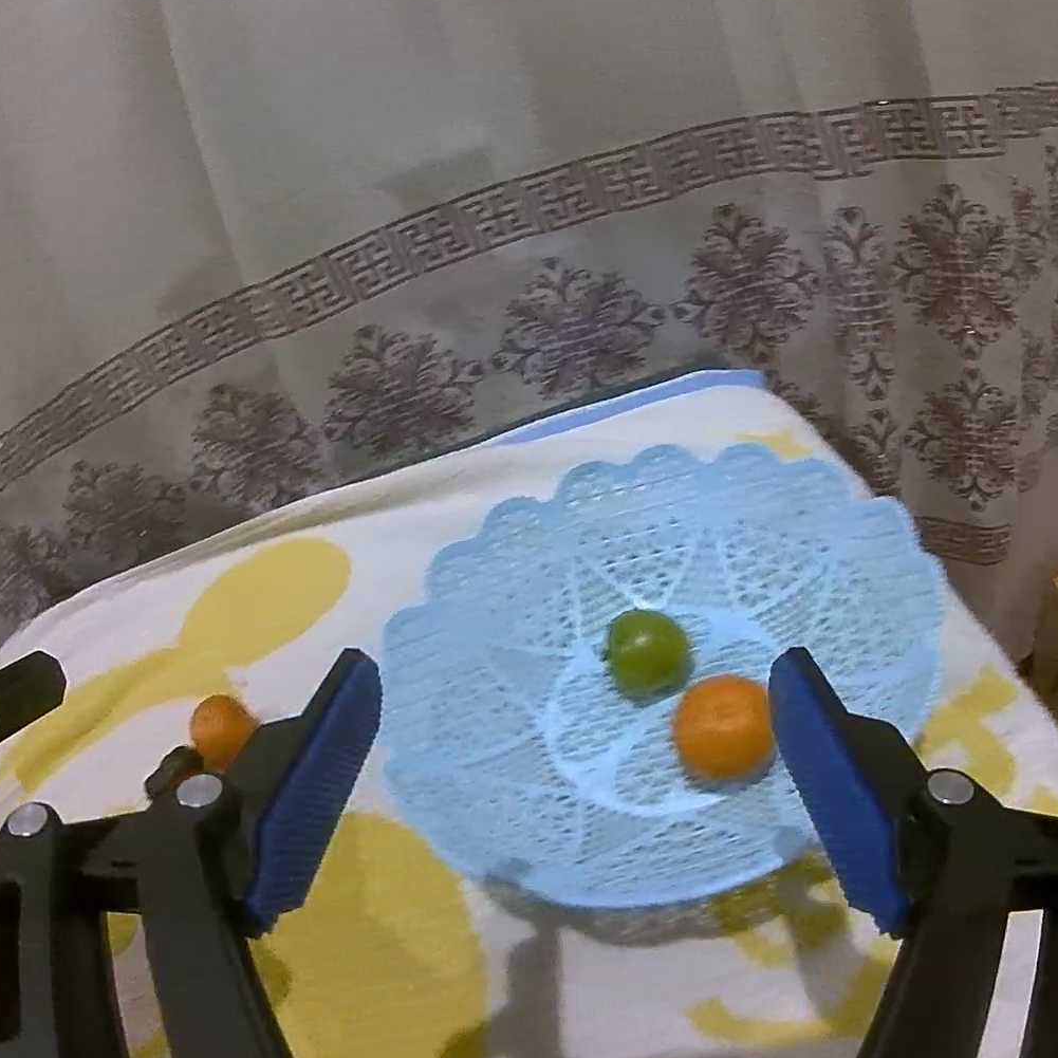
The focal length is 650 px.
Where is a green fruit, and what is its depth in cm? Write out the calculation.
Location: (645, 650)
Endpoints: (635, 608), (658, 694)
Span in pixels = sqrt((658 - 635)**2 + (694 - 608)**2) = 89 px
Physical span ~ 3.6 cm
Distance = focal length * physical span / span in pixels = 650 * 3.6 / 89 = 26.3 cm
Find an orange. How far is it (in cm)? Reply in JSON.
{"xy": [724, 726], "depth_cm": 20.3}
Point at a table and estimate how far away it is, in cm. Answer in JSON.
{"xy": [627, 982], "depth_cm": 16.2}
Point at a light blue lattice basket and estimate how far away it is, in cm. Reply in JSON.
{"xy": [468, 633], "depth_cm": 28.0}
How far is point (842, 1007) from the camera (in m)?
0.134
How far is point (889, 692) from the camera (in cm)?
19.2
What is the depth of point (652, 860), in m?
0.180
